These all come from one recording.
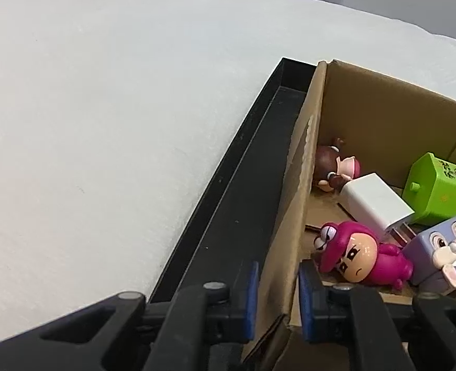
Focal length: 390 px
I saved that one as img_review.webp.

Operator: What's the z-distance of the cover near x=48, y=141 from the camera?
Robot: About 13.1 inches.
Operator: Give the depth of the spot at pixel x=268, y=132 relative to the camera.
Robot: About 14.3 inches.
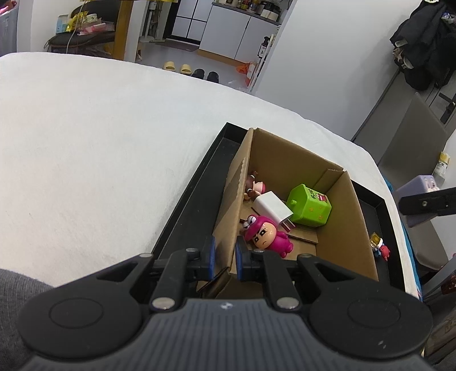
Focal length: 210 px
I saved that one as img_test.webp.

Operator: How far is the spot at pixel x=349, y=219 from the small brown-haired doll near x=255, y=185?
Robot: About 5.5 inches.
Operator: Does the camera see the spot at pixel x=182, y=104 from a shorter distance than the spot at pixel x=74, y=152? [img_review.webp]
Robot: No.
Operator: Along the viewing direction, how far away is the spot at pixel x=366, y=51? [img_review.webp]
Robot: About 20.0 inches.
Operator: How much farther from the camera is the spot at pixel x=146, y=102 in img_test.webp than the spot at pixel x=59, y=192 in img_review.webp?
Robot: 5.4 inches.
